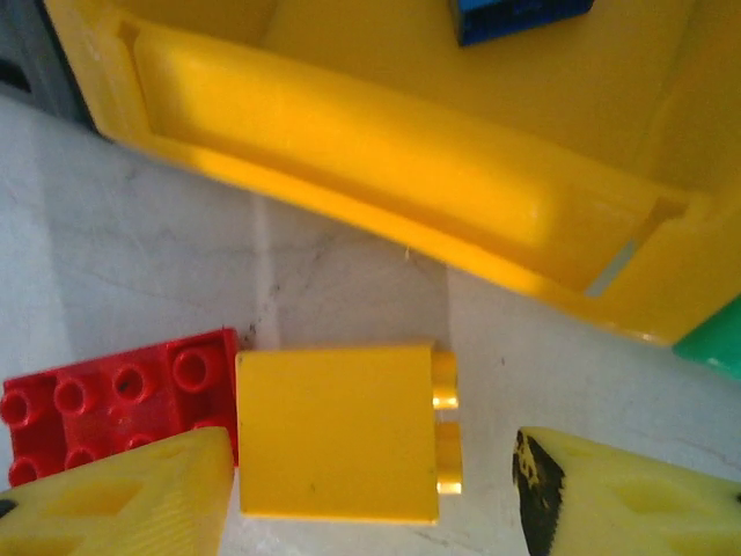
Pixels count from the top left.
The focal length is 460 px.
> Gripper needs to face the red brick at (116, 394). What's the shift across and up/down?
(A) right: 6.0 centimetres / up: 0.2 centimetres
(B) left: 6.0 centimetres / up: 0.2 centimetres
B
> How far do the arm's fingertips sit from the yellow bin at (382, 151)?
(A) 3.9 centimetres
(B) 9.0 centimetres
(C) 5.9 centimetres
C
> Could you estimate how far the red brick at (116, 394) is from the camera?
(A) 10.5 centimetres
(B) 2.3 centimetres
(C) 4.9 centimetres
(D) 22.7 centimetres
A
